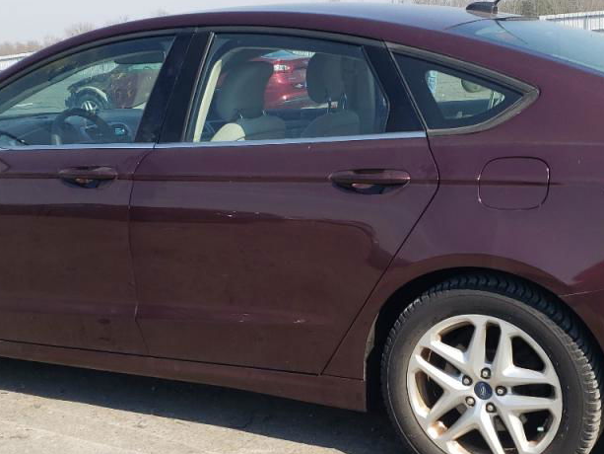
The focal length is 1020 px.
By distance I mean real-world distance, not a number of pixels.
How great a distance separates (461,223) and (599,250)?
45cm

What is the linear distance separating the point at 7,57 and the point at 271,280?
4544 centimetres

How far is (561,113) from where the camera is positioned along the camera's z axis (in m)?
3.25

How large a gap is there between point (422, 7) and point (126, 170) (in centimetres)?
138

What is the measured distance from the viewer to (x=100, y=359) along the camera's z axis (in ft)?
13.8

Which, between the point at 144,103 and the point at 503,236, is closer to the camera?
the point at 503,236

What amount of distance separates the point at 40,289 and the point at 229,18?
4.47 feet

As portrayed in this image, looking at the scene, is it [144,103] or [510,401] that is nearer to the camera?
[510,401]

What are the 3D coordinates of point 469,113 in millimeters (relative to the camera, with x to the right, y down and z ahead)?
(559, -378, 3409)

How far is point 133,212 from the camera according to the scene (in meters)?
3.95

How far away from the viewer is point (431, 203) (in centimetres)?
335

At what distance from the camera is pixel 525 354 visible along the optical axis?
3335 millimetres

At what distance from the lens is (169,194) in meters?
3.88

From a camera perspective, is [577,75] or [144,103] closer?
[577,75]

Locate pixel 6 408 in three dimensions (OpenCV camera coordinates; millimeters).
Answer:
(-1311, 803, 4531)

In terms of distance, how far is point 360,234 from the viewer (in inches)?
137

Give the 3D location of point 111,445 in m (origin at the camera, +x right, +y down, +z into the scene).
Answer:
(-0.76, 0.87, 4.04)

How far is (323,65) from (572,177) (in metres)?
1.08

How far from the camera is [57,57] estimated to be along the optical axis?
4.40 meters

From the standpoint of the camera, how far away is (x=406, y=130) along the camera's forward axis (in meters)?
3.49

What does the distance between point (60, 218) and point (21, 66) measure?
76cm
